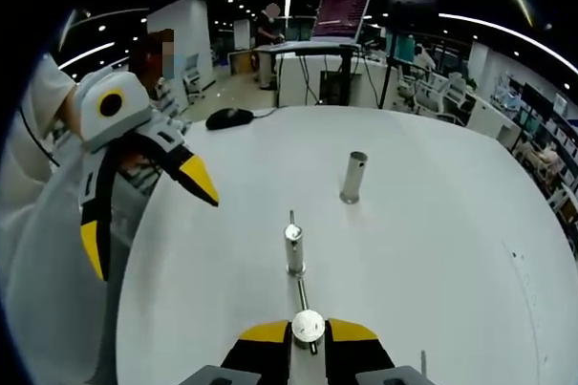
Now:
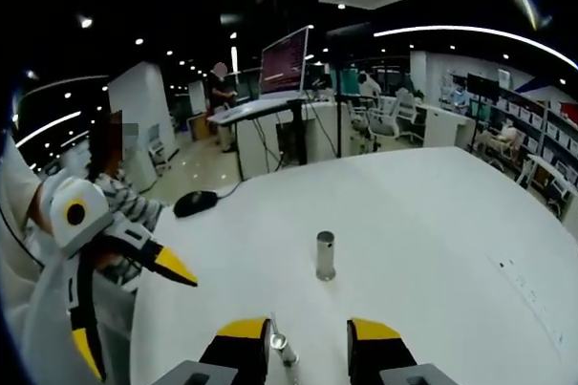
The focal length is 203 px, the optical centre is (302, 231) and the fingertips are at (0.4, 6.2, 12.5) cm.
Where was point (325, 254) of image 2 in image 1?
[353, 175]
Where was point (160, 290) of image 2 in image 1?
[175, 204]
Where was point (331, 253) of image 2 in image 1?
[359, 176]
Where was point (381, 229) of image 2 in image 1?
[410, 177]
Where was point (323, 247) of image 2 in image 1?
[354, 167]
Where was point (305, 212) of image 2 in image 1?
[339, 143]
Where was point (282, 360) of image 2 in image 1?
[289, 268]
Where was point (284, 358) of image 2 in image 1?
[291, 265]
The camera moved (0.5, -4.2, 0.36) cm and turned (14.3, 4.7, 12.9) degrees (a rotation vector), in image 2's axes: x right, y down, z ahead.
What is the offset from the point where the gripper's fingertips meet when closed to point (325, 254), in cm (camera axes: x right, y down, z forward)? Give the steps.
In image 1: (353, 175)
Lens distortion: too large to triangulate
Depth: about 22.3 cm
Right of the camera = (x - centre x) * depth / focal length = (325 - 302) * 22.3 / 203 = 2.5 cm
Down from the camera = (y - centre y) * depth / focal length = (254 - 231) * 22.3 / 203 = 2.5 cm
Offset = (right, down, depth) - fingertips = (2.5, 2.5, 22.3) - (0.4, 6.2, 12.5) = (2.1, -3.7, 9.8) cm
Is that point where the fingertips would close? no
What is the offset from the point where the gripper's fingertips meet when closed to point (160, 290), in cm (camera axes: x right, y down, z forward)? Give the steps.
In image 1: (175, 204)
Lens distortion: too large to triangulate
Depth: about 24.7 cm
Right of the camera: about -22.0 cm
Down from the camera: about 9.1 cm
Offset = (right, down, depth) - fingertips = (-22.0, 9.1, 24.7) - (0.4, 6.2, 12.5) = (-22.4, 2.9, 12.2) cm
Is that point where the fingertips would close? no
